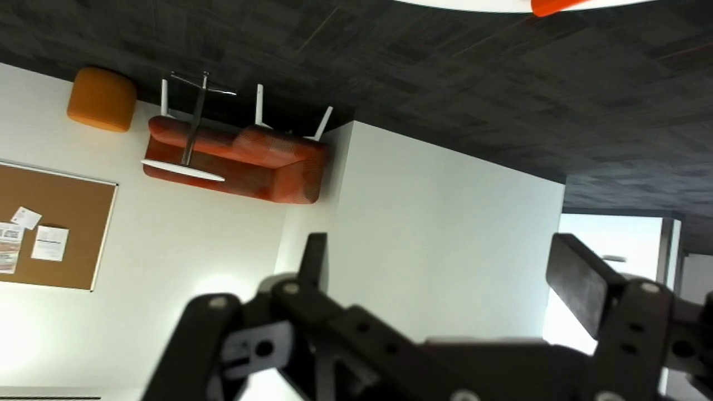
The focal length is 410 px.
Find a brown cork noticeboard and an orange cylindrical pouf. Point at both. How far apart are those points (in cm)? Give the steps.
Brown cork noticeboard: at (89, 223), depth ≈ 518.5 cm
Orange cylindrical pouf: at (101, 100), depth ≈ 470.0 cm
Offset across the image ≈ 150.4 cm
Depth offset = 518.5 - 470.0 = 48.5 cm
Total distance = √(offset across the image² + depth offset²) = √(150.4² + 48.5²) = 158.0 cm
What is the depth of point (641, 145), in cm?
347.9
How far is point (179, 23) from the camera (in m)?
2.802
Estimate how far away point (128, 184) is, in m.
5.313
